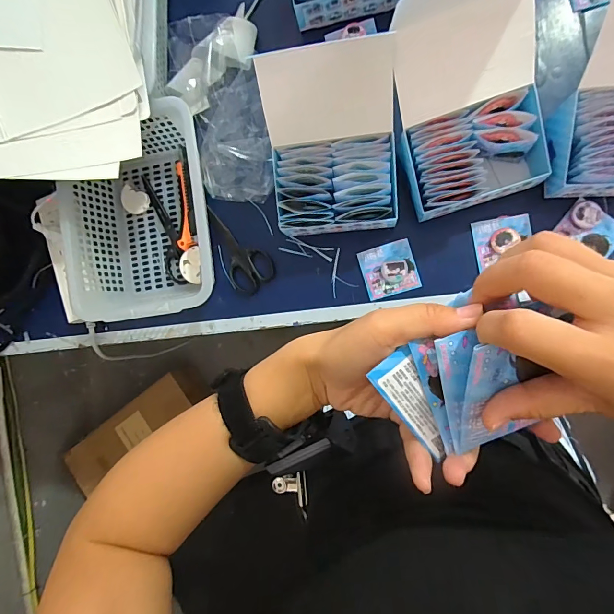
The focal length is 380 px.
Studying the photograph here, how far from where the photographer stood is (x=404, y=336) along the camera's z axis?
0.637ft

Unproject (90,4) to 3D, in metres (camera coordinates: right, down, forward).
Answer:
(-0.247, -0.346, 0.433)

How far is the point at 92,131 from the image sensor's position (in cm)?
45.1

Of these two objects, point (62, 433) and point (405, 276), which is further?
point (62, 433)

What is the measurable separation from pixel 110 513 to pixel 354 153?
0.421 metres

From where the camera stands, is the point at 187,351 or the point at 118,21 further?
the point at 187,351

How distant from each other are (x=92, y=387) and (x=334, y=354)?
4.974 ft

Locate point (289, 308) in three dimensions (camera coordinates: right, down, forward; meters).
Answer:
(-0.025, 0.002, 0.531)

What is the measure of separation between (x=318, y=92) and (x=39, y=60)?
331 mm

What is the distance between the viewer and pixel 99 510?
241mm

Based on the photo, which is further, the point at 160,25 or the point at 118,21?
the point at 160,25

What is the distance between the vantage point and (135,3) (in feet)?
1.508

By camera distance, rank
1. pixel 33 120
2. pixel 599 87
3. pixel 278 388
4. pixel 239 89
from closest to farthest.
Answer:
1. pixel 278 388
2. pixel 599 87
3. pixel 33 120
4. pixel 239 89

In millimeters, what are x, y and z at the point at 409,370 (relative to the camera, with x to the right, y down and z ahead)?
(55, 34, 203)

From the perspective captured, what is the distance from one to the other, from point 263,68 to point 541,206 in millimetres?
372

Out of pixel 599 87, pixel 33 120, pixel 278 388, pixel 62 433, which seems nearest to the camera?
pixel 278 388

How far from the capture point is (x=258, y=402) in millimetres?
240

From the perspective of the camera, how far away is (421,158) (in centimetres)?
43.8

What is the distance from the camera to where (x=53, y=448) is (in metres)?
1.323

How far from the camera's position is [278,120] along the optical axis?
0.441 meters

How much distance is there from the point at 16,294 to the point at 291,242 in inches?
17.58

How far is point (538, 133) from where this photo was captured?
1.389 ft

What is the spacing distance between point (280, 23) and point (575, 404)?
0.601 m
